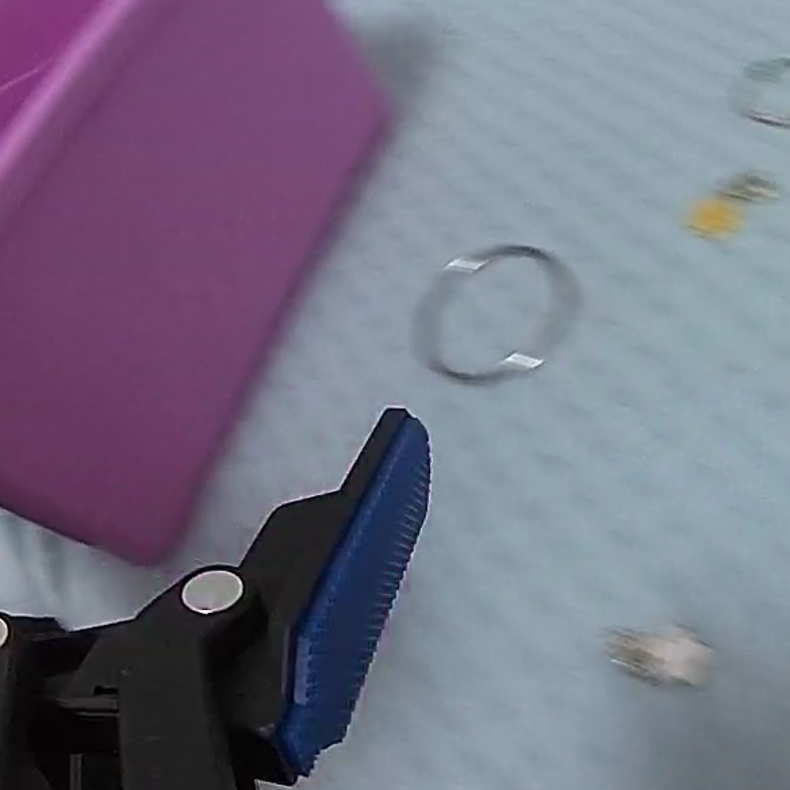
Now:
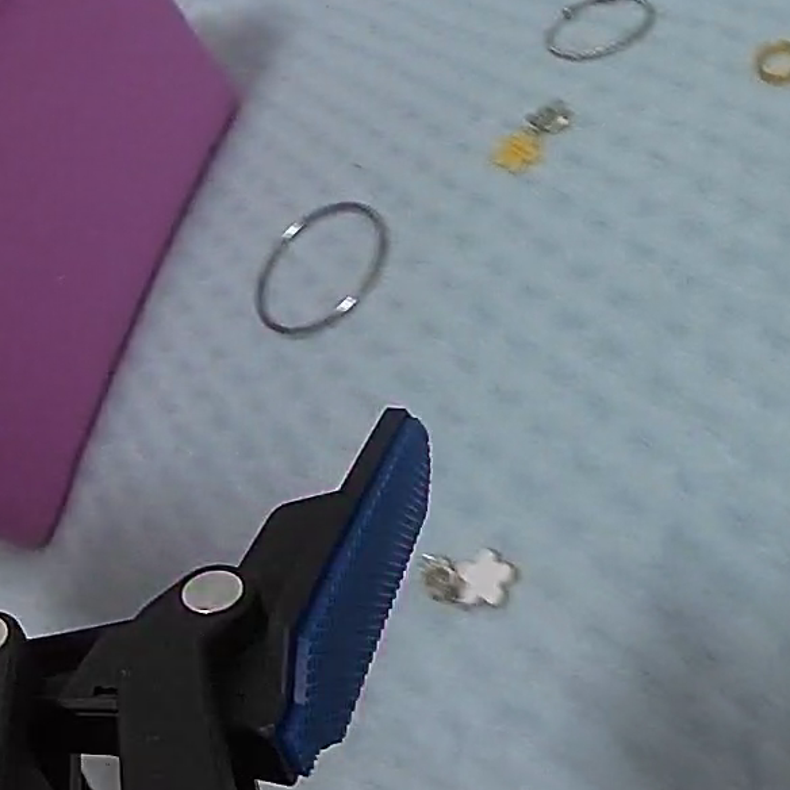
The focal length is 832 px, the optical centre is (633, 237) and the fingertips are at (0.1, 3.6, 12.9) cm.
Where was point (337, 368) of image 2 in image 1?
[516, 423]
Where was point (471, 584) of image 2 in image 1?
[665, 661]
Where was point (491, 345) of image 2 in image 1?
[688, 418]
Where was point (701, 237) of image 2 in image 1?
out of view
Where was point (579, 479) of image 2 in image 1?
[781, 564]
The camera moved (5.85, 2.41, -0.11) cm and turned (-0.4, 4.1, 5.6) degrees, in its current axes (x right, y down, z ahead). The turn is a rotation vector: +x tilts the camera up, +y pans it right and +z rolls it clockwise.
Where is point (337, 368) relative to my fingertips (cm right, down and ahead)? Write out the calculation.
In image 1: (516, 423)
Lens distortion: too large to triangulate
Estimated depth ≈ 32.3 cm
Right of the camera ≈ -12.2 cm
Down from the camera ≈ 5.4 cm
Offset = (right, down, depth) − fingertips = (-12.2, 5.4, 32.3) − (0.1, 3.6, 12.9) = (-12.3, 1.8, 19.4) cm
Would the fingertips close on that exact spot? no
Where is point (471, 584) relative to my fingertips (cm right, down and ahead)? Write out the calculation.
In image 1: (665, 661)
Lens distortion: too large to triangulate
Estimated depth ≈ 25.4 cm
Right of the camera ≈ -5.4 cm
Down from the camera ≈ 11.4 cm
Offset = (right, down, depth) − fingertips = (-5.4, 11.4, 25.4) − (0.1, 3.6, 12.9) = (-5.5, 7.8, 12.5) cm
Would the fingertips close on that exact spot? no
